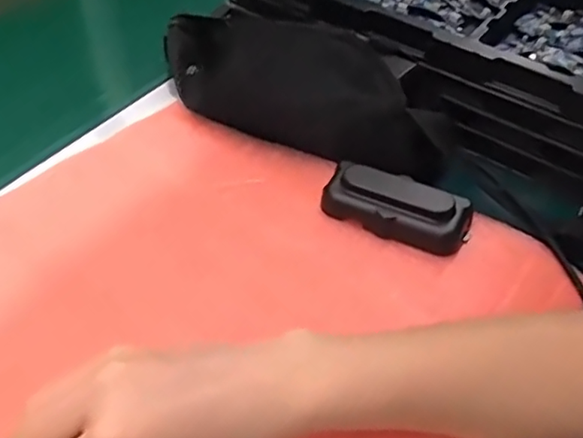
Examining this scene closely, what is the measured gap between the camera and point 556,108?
1.481 feet

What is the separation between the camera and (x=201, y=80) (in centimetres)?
51.0

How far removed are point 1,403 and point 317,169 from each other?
0.27 metres

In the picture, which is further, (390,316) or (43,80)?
(43,80)

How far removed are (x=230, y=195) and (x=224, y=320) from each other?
0.349ft

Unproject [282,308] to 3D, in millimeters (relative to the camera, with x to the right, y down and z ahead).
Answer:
(-6, 60, 388)

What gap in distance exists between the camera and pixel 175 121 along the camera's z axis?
1.681 feet

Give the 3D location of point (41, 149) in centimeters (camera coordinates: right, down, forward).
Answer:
(-49.1, -13.7, 113.5)

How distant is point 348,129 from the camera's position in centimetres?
46.1

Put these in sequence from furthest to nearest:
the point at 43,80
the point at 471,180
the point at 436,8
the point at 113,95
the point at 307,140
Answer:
the point at 113,95
the point at 43,80
the point at 436,8
the point at 307,140
the point at 471,180

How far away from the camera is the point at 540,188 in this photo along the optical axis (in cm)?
49.1

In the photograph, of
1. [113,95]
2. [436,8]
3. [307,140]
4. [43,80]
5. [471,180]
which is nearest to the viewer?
[471,180]

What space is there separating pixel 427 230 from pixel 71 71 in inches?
35.26

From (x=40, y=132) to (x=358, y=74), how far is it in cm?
85.3

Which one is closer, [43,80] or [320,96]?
[320,96]

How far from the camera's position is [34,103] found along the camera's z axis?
3.541ft

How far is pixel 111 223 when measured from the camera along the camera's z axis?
425 mm

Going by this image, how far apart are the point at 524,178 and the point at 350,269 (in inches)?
7.61

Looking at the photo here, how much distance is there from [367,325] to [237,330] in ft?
0.28

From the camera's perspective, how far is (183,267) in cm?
40.2

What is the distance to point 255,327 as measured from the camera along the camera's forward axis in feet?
1.24

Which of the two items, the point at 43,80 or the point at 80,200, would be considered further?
the point at 43,80

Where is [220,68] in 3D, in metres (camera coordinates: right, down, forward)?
(-0.062, -0.131, 0.502)
